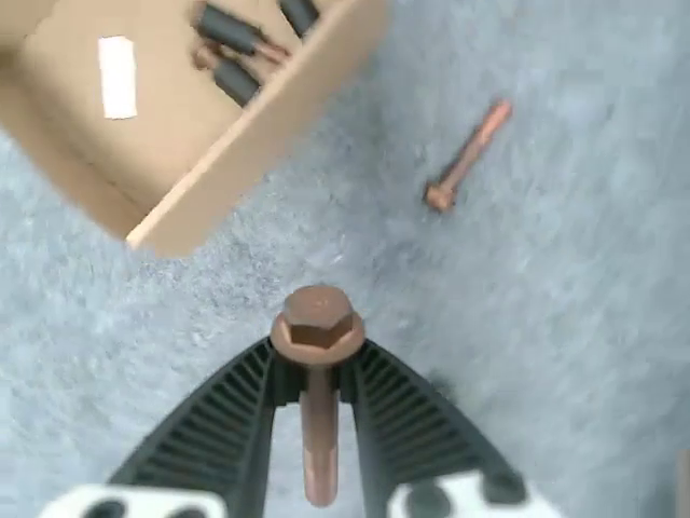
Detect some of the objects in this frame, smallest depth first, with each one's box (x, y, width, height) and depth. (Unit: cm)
- black cylindrical part: [213, 58, 48, 49]; 28.7 cm
- black cylindrical part: [195, 2, 68, 53]; 28.8 cm
- cardboard box: [0, 0, 386, 256]; 30.6 cm

